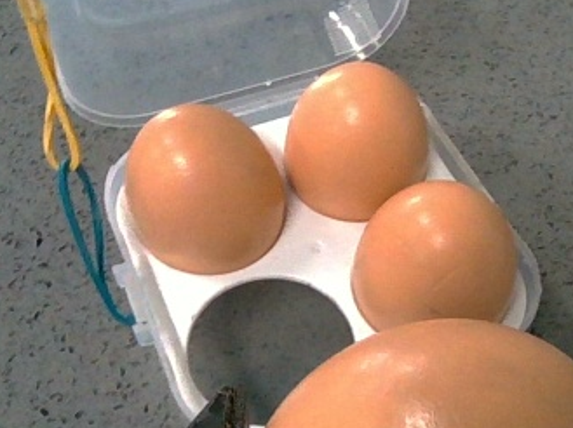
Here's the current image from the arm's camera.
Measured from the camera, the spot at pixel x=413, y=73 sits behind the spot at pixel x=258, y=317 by nine centimetres.
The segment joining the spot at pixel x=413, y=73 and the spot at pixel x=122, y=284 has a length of sixteen centimetres.
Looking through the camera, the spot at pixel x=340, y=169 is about nineteen centimetres away.
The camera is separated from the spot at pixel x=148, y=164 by eighteen centimetres.
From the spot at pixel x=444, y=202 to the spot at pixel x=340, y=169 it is three centimetres.
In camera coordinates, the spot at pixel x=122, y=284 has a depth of eighteen centimetres.
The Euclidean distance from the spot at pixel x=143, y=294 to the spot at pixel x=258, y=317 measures four centimetres.
